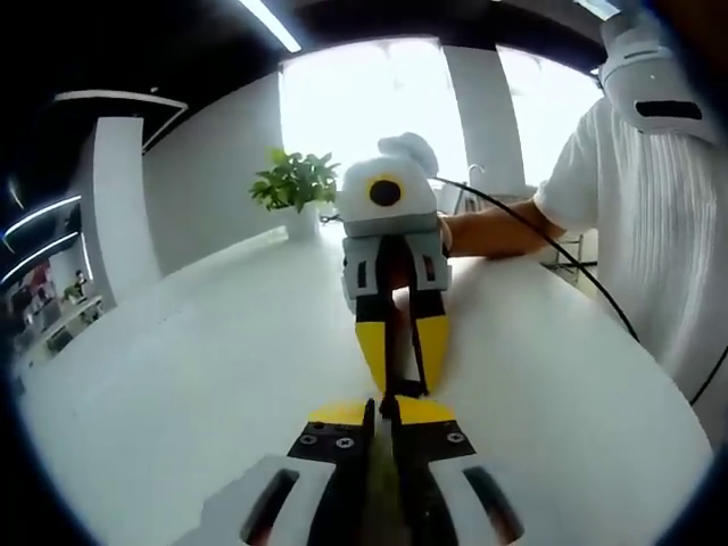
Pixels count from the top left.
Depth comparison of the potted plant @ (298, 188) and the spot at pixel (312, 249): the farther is the potted plant @ (298, 188).
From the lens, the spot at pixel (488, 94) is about 1484 mm away.
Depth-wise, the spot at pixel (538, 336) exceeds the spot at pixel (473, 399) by 41 mm.
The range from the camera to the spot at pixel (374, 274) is 182 mm.
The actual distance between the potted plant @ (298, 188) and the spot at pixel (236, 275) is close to 401 mm.
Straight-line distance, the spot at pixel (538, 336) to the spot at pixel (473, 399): 96 mm.
